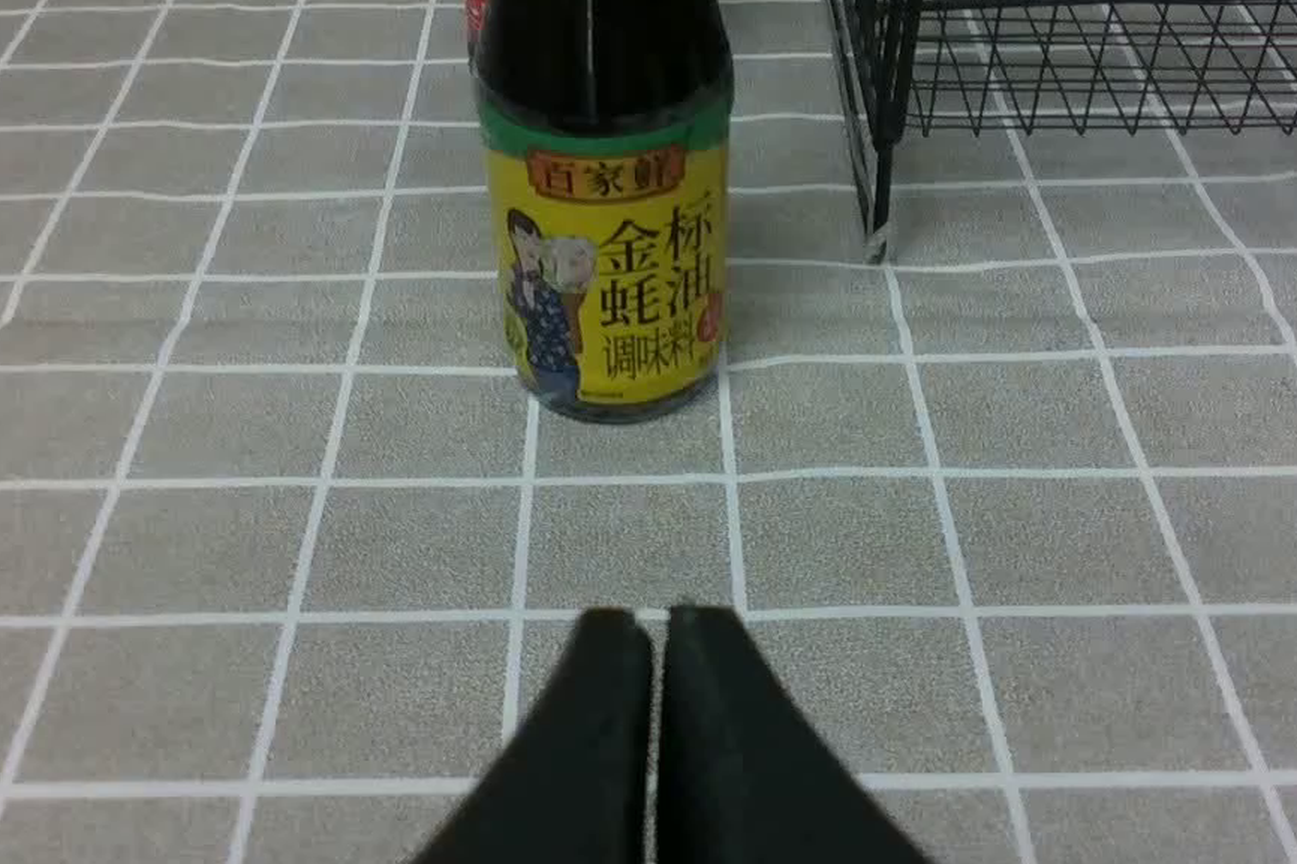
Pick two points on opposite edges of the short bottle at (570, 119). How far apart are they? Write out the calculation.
Physical size ≈ 5.4 cm
Endpoints: (480, 119), (730, 119)
Apparent size = 730 − 480 = 250 px
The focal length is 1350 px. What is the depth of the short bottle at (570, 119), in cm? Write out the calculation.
Distance from the camera = focal length × physical size ÷ apparent size = 1350 × 5.4 ÷ 250 = 29.2 cm
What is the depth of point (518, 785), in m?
0.085
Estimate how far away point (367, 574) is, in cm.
30.1
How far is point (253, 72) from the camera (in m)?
0.462
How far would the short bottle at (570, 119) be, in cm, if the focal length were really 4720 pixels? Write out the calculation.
Distance from the camera = focal length × physical size ÷ apparent size = 4720 × 5.4 ÷ 250 = 102.0 cm
